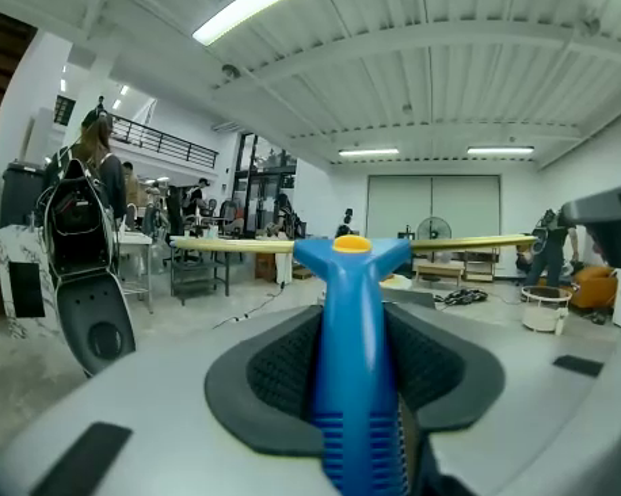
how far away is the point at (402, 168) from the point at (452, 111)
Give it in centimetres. About 260.2 centimetres.
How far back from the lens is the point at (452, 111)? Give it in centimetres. Approximately 206.7 centimetres.
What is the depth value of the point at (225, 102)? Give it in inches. About 99.9 inches.
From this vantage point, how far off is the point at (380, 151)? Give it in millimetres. That's 3302 millimetres.
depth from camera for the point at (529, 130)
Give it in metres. Close to 1.702 metres.
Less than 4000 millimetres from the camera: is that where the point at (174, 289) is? Yes
